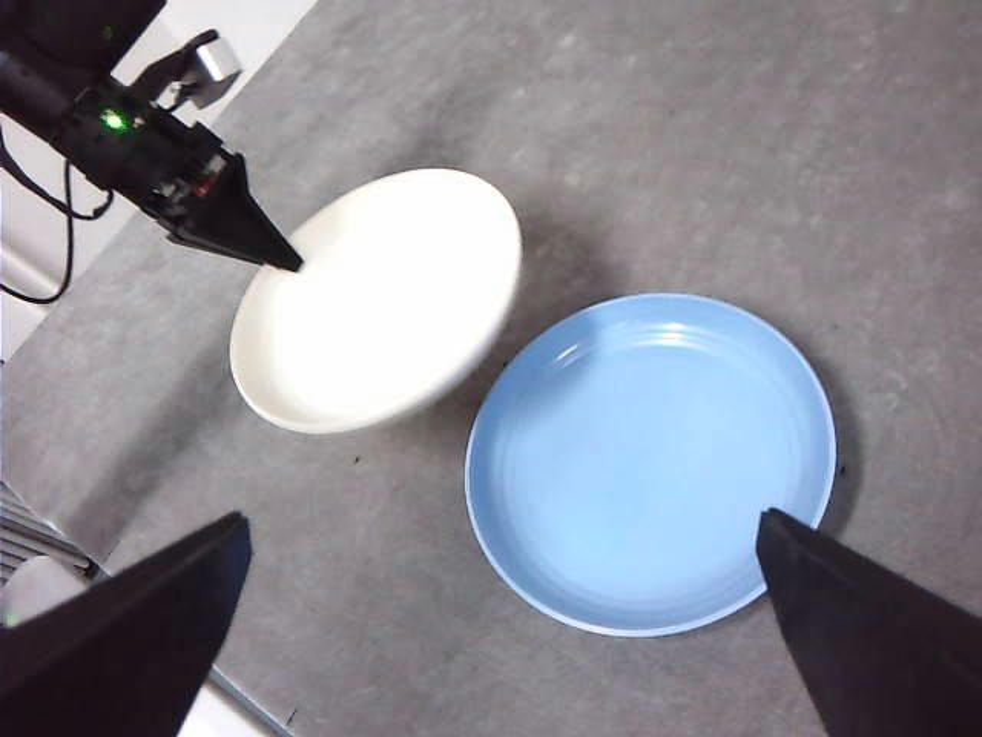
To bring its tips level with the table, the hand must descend 25.2 centimetres.
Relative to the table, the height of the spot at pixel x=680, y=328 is 1.5 centimetres.
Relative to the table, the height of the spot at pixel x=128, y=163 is 20.2 centimetres.
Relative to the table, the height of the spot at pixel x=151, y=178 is 18.9 centimetres.
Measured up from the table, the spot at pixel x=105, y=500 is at 0.0 centimetres.
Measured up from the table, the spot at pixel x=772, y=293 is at 0.0 centimetres.
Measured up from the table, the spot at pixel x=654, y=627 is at 1.7 centimetres.
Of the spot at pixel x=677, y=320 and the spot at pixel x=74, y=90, the spot at pixel x=677, y=320 is lower.
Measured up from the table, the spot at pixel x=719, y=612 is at 1.7 centimetres.
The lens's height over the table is 36.3 centimetres.
